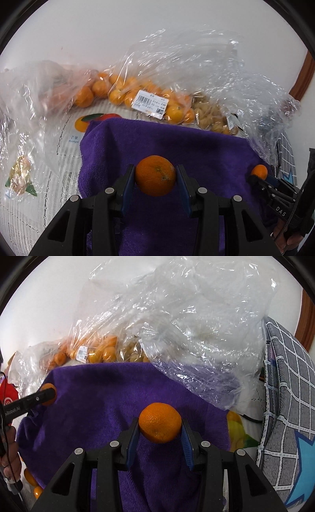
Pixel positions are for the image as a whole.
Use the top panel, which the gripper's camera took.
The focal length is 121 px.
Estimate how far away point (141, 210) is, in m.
0.119
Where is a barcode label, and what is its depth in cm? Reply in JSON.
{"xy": [150, 104], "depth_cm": 20.4}
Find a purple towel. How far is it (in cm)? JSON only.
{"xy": [197, 149], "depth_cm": 18.4}
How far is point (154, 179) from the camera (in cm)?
9.6
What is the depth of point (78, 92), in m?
0.164
